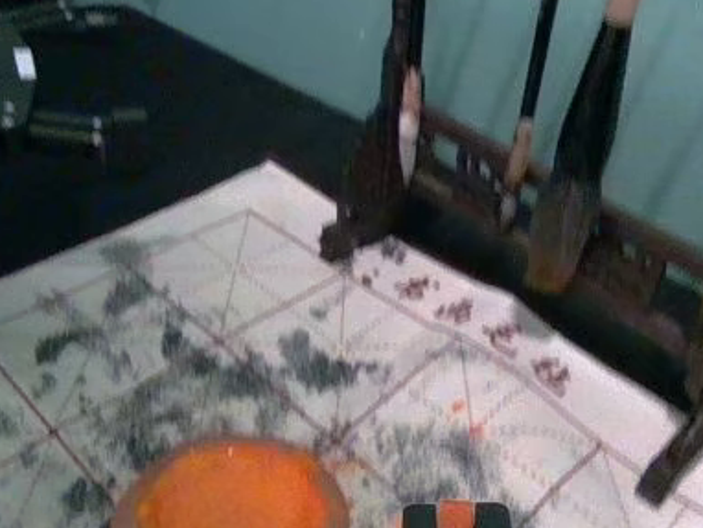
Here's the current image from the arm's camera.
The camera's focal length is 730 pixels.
Range to point x=317, y=11?
(A) 29.5 cm
(B) 64.3 cm
B
Range to the ink at x=232, y=519?
(A) 31.6 cm
(B) 4.9 cm
(C) 17.0 cm
(D) 9.1 cm
A
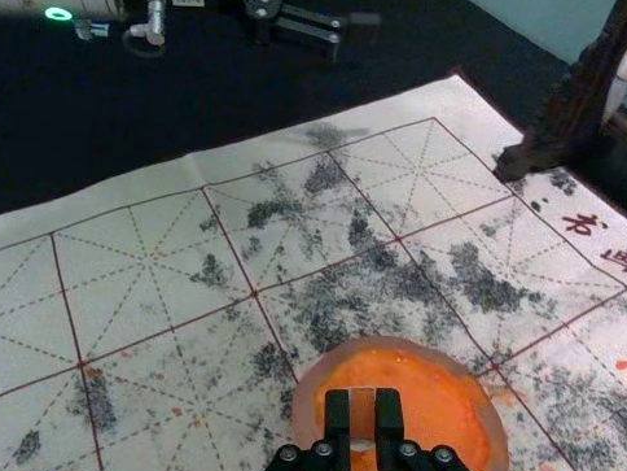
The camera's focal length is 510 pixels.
Range to the orange ink at x=444, y=415?
(A) 23.5 cm
(B) 109.5 cm
(C) 236.5 cm
(D) 50.7 cm
A
Range to the small block at x=363, y=417?
(A) 32.0 cm
(B) 15.2 cm
B
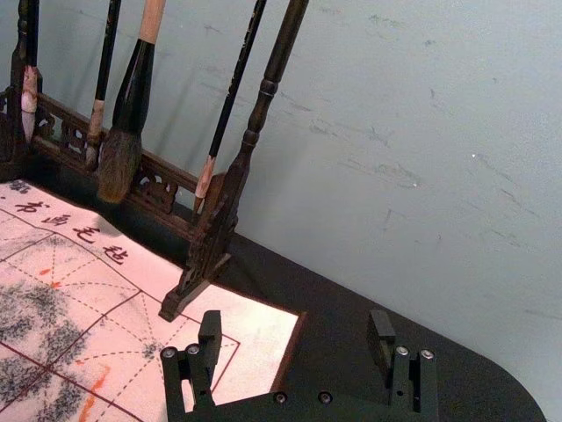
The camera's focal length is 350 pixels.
Range to the black counter at x=334, y=299?
(A) 13.6 cm
(B) 23.0 cm
(C) 39.1 cm
(D) 8.0 cm
C
Range to point x=225, y=358?
(A) 27.9 cm
(B) 18.1 cm
(C) 11.7 cm
A
